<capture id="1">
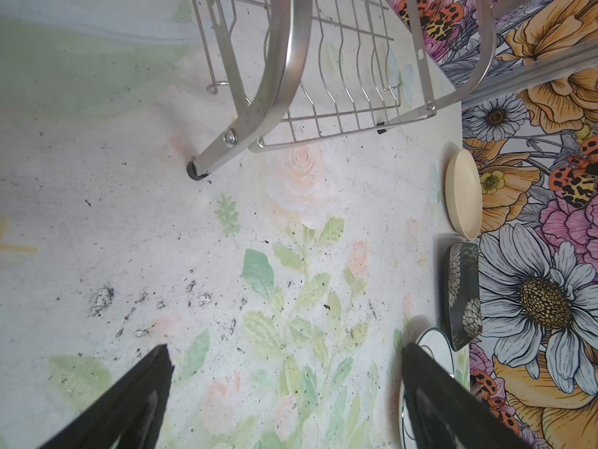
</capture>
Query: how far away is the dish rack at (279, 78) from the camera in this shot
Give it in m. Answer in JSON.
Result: {"result_m": 0.100}
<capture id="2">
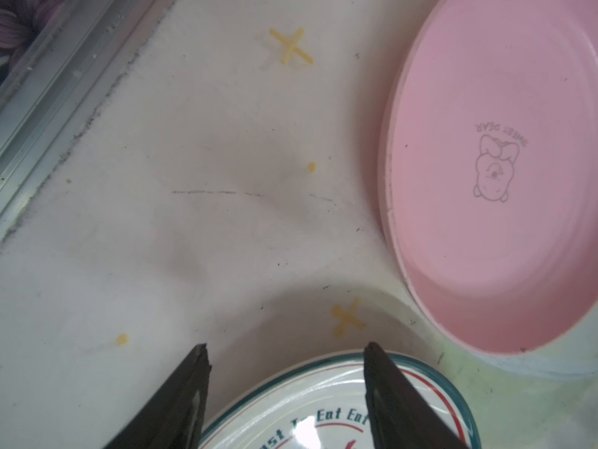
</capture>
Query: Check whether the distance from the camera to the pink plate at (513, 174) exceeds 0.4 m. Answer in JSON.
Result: {"result": false}
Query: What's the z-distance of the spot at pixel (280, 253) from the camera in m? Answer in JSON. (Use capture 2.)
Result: {"result_m": 0.129}
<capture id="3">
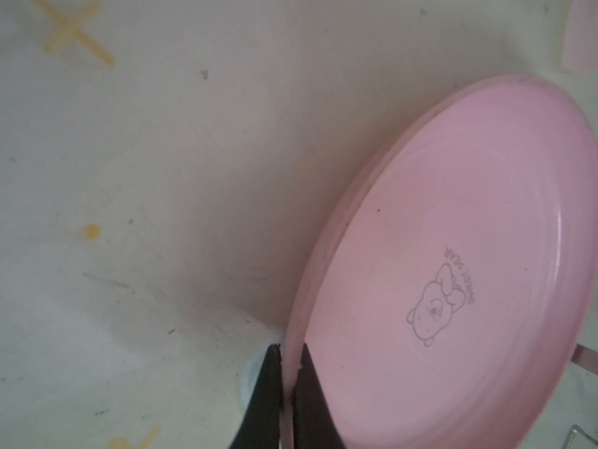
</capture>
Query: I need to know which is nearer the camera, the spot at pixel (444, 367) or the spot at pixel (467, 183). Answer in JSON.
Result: {"result": "spot at pixel (467, 183)"}
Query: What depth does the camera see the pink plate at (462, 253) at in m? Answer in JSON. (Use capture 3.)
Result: {"result_m": 0.139}
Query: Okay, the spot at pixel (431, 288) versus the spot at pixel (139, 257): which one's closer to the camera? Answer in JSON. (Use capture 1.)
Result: {"result": "spot at pixel (139, 257)"}
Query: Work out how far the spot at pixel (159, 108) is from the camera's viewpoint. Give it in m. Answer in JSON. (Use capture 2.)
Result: {"result_m": 0.105}
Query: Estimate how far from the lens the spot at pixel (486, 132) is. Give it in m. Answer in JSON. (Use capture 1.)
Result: {"result_m": 0.716}
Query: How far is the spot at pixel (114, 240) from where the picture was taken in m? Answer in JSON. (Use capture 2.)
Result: {"result_m": 0.105}
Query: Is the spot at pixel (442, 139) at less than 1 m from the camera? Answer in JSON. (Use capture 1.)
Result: {"result": true}
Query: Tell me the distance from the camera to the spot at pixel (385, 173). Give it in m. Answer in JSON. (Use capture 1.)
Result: {"result_m": 0.408}
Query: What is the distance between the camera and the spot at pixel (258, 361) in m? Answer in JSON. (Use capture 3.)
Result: {"result_m": 0.108}
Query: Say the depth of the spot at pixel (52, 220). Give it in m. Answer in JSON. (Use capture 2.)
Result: {"result_m": 0.098}
